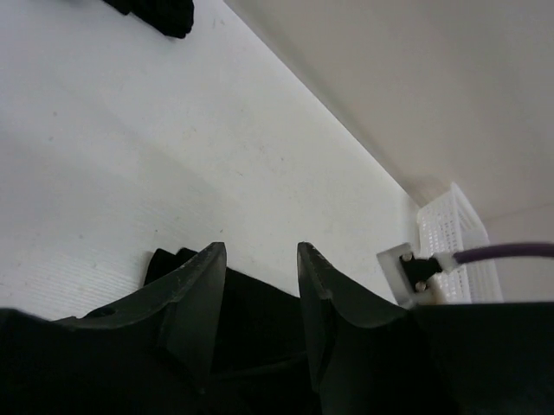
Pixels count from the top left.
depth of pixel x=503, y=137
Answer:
approximately 27.0 inches
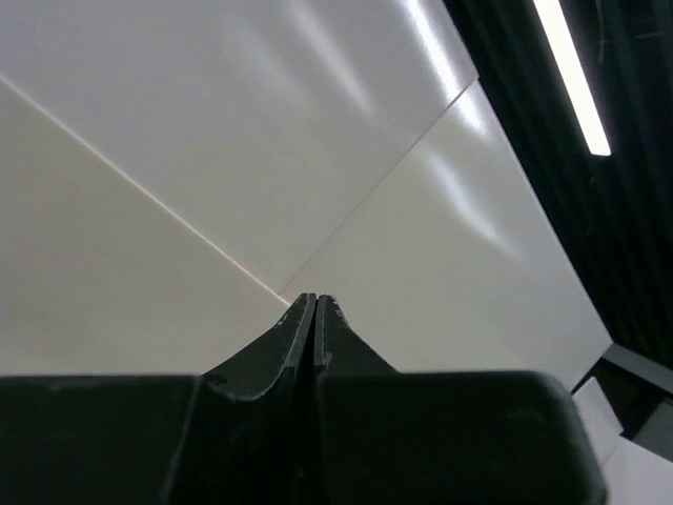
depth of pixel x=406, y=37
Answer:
approximately 32.3 inches
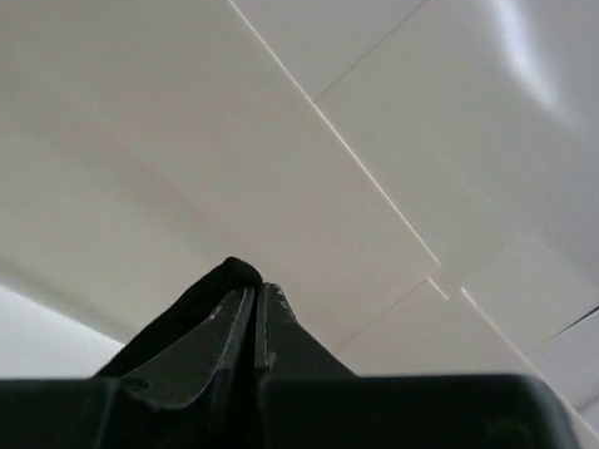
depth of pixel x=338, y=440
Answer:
approximately 1.2 inches
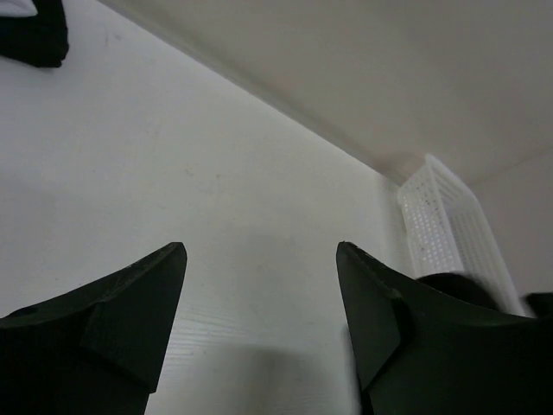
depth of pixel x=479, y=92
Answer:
approximately 24.3 inches
